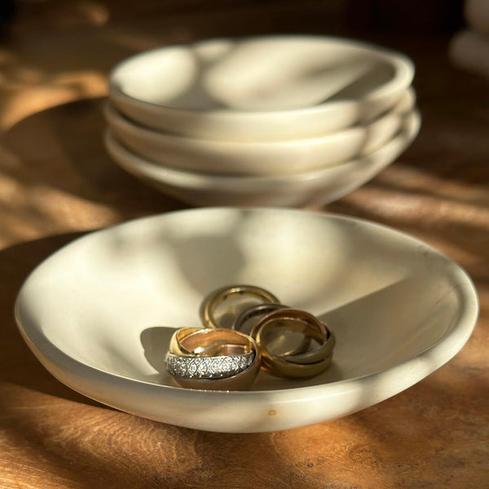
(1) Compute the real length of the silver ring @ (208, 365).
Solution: ~0.8 inches.
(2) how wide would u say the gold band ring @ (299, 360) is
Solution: ~0.8 inches.
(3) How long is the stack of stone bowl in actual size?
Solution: ~3.7 inches.
